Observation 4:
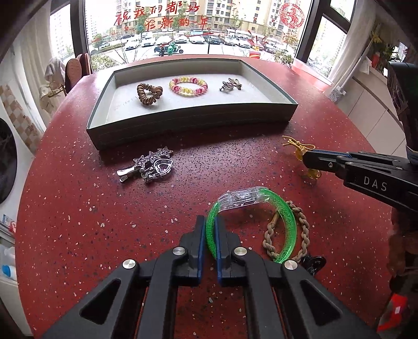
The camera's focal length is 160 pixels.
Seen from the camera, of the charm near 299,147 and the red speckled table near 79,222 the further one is the charm.
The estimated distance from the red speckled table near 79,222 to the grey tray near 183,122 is 0.16 metres.
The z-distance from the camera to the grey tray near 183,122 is 0.17 metres.
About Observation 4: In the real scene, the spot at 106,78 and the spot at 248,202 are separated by 0.42 metres, point to point.
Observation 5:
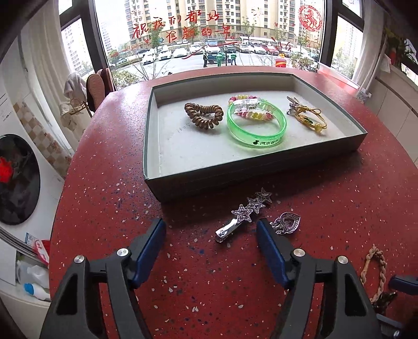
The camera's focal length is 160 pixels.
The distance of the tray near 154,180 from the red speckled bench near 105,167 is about 0.11 metres.
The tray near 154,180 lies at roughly 0.11 metres from the camera.
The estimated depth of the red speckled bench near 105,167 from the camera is 0.17 metres.
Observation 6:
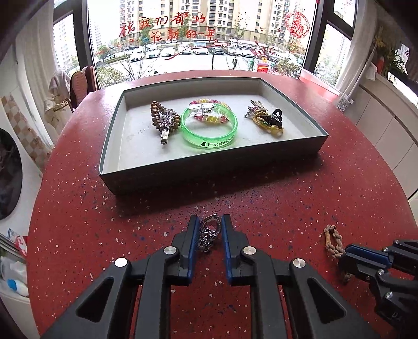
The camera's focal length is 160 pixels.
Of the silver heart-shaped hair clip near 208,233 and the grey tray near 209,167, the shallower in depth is the silver heart-shaped hair clip.
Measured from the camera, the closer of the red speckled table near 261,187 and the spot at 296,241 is the spot at 296,241.
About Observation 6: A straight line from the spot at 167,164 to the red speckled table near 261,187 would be 0.10 metres long.
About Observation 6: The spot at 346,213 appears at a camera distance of 0.15 metres.
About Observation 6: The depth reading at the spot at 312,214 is 0.15 metres.
